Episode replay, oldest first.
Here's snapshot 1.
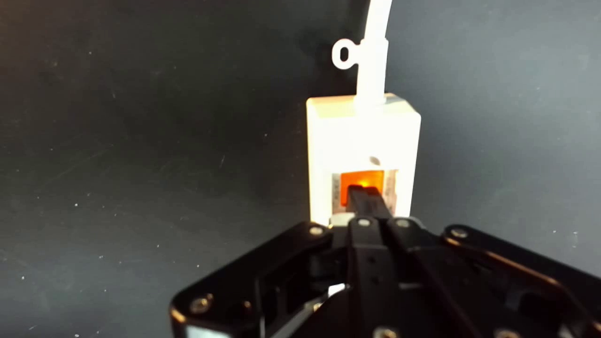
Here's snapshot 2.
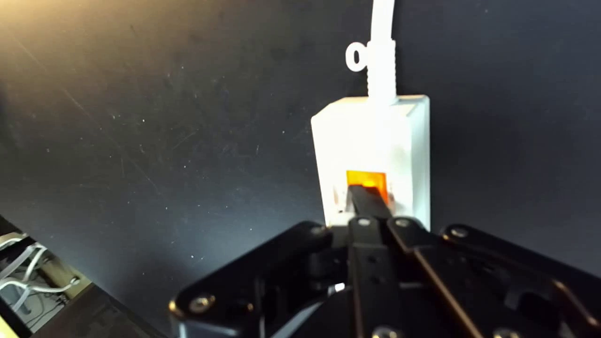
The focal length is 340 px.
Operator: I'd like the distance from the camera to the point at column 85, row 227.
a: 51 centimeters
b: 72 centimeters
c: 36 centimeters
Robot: a
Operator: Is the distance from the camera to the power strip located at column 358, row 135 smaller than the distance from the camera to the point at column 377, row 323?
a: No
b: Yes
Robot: a
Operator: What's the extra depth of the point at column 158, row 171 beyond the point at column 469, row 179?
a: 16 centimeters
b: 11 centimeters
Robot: a
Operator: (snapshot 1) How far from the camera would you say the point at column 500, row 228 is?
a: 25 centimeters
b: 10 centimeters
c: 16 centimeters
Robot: a
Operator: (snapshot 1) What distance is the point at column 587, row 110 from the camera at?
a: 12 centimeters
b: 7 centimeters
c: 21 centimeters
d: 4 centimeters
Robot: c
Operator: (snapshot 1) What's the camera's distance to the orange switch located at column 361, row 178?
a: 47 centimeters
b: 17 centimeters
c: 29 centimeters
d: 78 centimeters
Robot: b
